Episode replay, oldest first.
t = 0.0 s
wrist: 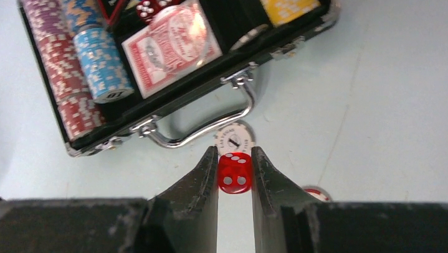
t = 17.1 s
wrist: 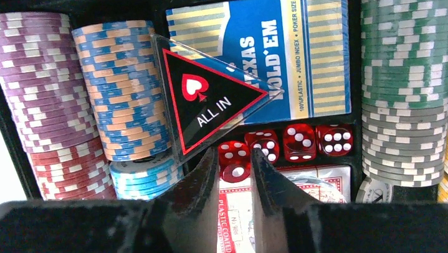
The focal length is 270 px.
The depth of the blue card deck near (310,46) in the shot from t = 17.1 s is 13.3 centimetres.
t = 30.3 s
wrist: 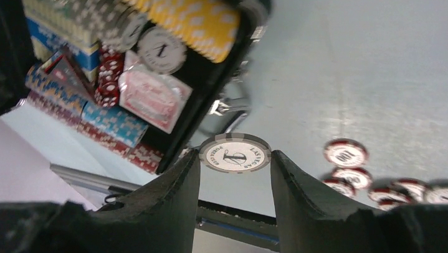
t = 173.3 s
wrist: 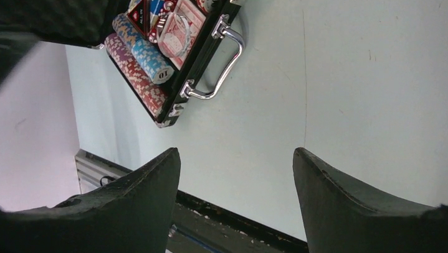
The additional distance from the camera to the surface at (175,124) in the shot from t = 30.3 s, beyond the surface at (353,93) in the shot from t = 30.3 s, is 8.0 centimetres.
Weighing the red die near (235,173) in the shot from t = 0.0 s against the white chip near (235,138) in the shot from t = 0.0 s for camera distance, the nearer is the red die.
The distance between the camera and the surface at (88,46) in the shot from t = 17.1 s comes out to 12.5 centimetres.
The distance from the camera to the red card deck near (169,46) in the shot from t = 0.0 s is 25.3 centimetres.
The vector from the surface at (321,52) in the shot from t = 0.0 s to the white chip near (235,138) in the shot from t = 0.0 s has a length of 11.3 centimetres.
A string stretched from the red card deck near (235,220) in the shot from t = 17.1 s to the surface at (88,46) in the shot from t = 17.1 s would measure 12.6 centimetres.
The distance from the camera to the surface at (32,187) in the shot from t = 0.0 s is 35.4 centimetres.
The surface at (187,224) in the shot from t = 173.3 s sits 49.9 centimetres from the camera.
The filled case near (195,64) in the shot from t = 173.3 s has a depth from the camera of 36.6 centimetres.
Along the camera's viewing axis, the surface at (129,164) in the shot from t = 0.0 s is 30.4 centimetres out.
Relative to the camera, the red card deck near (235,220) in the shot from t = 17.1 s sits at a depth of 16.9 centimetres.
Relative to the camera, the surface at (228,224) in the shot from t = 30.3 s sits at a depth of 52.8 centimetres.
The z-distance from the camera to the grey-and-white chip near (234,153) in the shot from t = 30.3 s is 14.6 centimetres.
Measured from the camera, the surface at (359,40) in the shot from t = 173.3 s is 25.4 centimetres away.
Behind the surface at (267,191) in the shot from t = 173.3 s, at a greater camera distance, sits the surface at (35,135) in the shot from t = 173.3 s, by 36.3 centimetres.
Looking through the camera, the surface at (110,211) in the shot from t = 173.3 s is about 7.2 centimetres away.
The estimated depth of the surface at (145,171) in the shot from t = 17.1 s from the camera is 14.2 centimetres.
